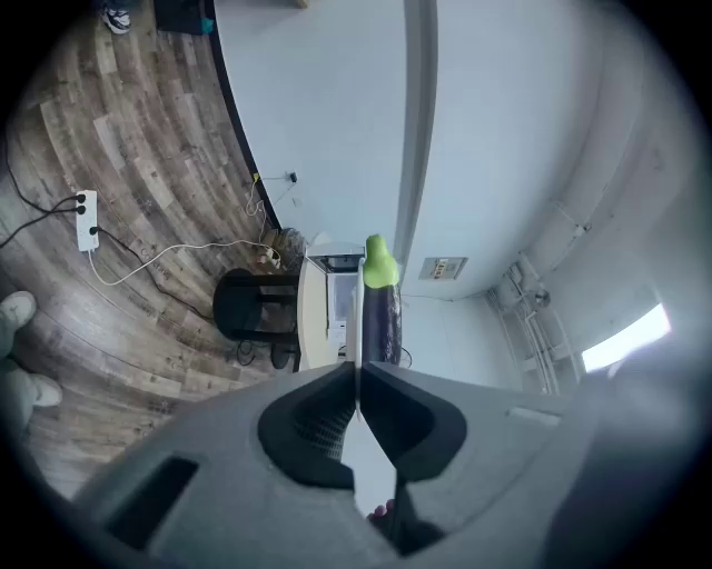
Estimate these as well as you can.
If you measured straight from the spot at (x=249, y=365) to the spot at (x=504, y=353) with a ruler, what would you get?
Estimated: 319 cm.
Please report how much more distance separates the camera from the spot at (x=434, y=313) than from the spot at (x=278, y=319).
That's about 63 cm.
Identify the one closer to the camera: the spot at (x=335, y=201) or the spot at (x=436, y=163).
The spot at (x=436, y=163) is in front.
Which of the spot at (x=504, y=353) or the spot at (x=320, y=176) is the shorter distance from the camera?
Should be the spot at (x=320, y=176).
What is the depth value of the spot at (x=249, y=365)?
Its depth is about 124 cm.
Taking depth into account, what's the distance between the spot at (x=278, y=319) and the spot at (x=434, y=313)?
Close to 215 cm.
